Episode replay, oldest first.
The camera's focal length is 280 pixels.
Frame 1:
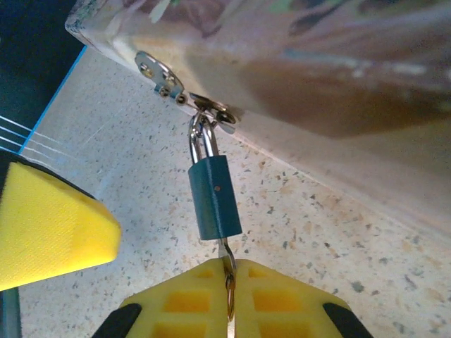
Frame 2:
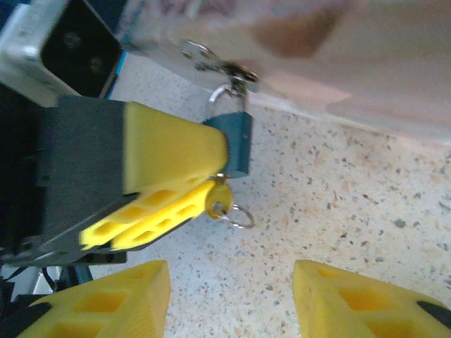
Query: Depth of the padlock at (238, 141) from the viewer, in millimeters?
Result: 109mm.
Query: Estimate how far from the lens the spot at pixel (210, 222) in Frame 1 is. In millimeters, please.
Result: 81mm.
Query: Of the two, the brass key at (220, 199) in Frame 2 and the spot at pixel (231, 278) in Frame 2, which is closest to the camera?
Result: The brass key at (220, 199) in Frame 2.
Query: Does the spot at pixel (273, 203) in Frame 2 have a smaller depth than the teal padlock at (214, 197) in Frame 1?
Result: No.
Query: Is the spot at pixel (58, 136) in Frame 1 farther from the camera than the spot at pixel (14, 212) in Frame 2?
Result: Yes.
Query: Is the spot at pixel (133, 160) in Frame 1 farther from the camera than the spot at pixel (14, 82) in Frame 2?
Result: Yes.
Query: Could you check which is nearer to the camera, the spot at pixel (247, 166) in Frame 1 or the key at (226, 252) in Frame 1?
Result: The key at (226, 252) in Frame 1.
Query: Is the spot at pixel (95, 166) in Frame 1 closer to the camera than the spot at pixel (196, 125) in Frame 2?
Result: No.
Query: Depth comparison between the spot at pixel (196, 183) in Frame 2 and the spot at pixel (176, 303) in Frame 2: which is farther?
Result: The spot at pixel (176, 303) in Frame 2.
